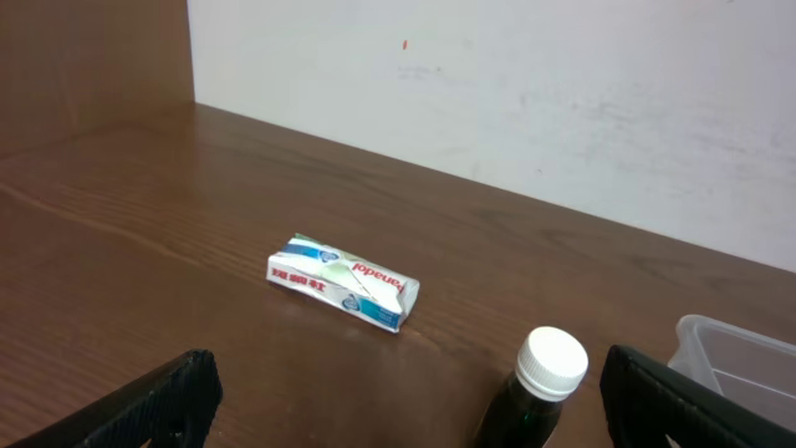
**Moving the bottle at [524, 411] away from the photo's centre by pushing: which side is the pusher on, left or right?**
left

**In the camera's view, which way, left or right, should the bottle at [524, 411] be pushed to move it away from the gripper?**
right

